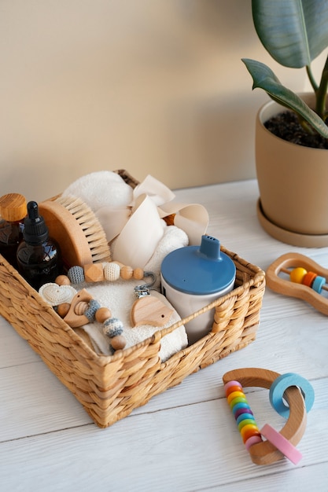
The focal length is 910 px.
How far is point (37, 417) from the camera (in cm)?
92.8
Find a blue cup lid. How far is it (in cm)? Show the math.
Pixel: (199, 268)
Opposite edges: (161, 270), (235, 266)
Size in the image = √((235 - 161)² + (270 - 266)²) = 74 px
Physical size ≈ 7.8 cm
Distance = focal length · physical size / size in the image = 910 · 7.8 / 74 = 95.9 cm
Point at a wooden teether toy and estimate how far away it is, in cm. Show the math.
Pixel: (276, 394)
Opposite edges: (254, 368), (295, 464)
Size in the image = √((295 - 254)² + (464 - 368)²) = 104 px
Physical size ≈ 10.4 cm
Distance = focal length · physical size / size in the image = 910 · 10.4 / 104 = 91.0 cm
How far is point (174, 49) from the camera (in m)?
1.140
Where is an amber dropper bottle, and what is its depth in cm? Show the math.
Pixel: (38, 251)
Opposite edges: (31, 201), (39, 288)
Size in the image = √((39 - 31)² + (288 - 201)²) = 87 px
Physical size ≈ 9.2 cm
Distance = focal length · physical size / size in the image = 910 · 9.2 / 87 = 96.2 cm
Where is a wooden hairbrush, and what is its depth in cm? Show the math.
Pixel: (75, 230)
Opposite edges: (51, 200), (100, 261)
Size in the image = √((100 - 51)² + (261 - 200)²) = 78 px
Physical size ≈ 8.6 cm
Distance = focal length · physical size / size in the image = 910 · 8.6 / 78 = 100.3 cm
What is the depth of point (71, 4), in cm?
106.2
